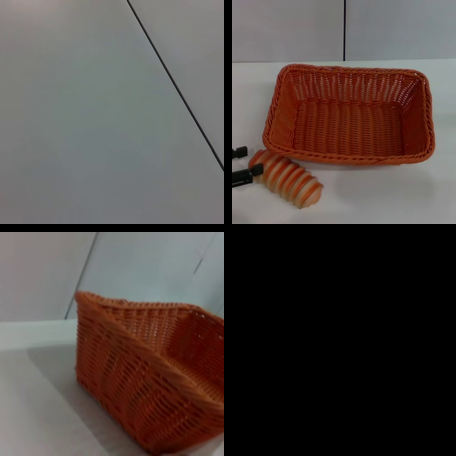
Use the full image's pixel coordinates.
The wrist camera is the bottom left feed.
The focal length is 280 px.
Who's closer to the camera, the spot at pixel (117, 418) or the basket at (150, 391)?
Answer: basket at (150, 391)
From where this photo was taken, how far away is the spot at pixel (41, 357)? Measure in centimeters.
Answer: 34.4
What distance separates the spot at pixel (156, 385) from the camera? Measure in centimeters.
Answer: 22.6
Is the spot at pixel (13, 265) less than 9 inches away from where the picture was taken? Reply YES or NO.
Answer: NO
